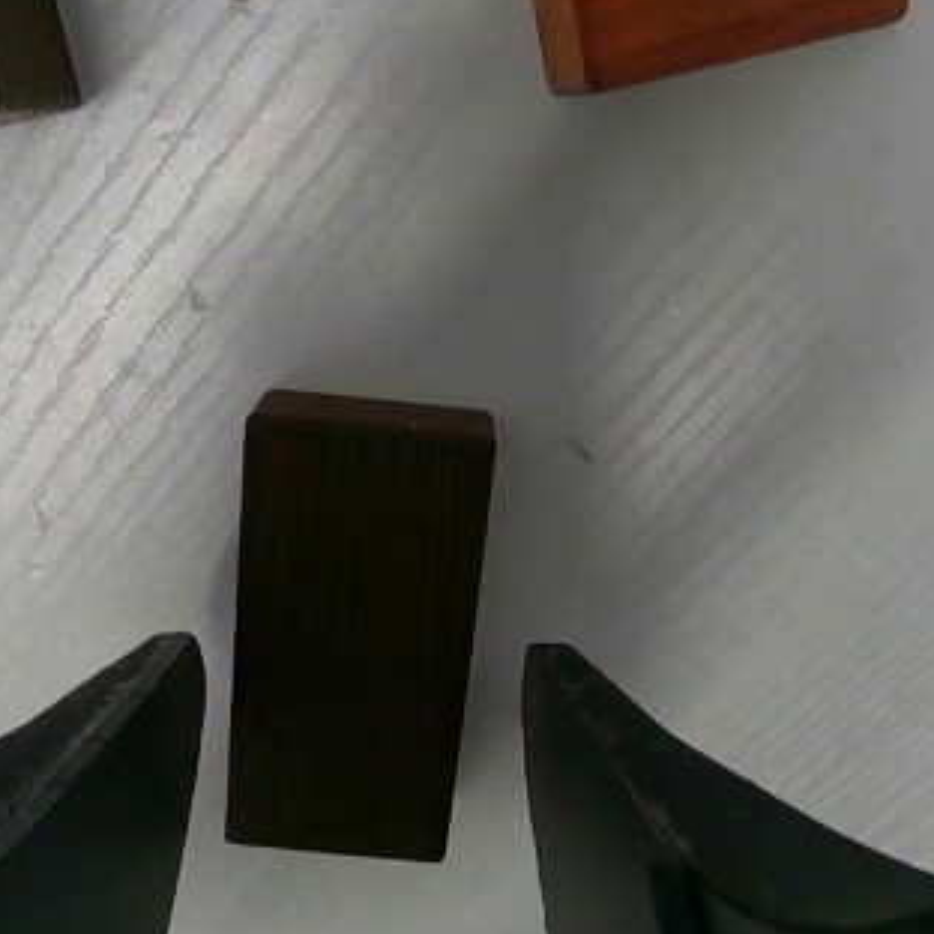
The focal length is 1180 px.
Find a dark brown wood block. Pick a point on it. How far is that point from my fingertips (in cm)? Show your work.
Where the fingertips would meet: pixel (361, 663), depth ~ 14.9 cm
Dark brown wood block: pixel (366, 495), depth ~ 13.6 cm
Forward = object depth - fingertip depth = 13.6 - 14.9 = -1.3 cm
Right of the fingertips ~ 0.1 cm
Down from the fingertips ~ -2.1 cm
Straight-line distance = sqrt(forward**2 + right**2 + down**2) = sqrt((-1.3)**2 + 0.1**2 + (-2.1)**2) = 2.5 cm
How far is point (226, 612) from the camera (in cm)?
15.9
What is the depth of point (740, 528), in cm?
15.3
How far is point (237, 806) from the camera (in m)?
0.148
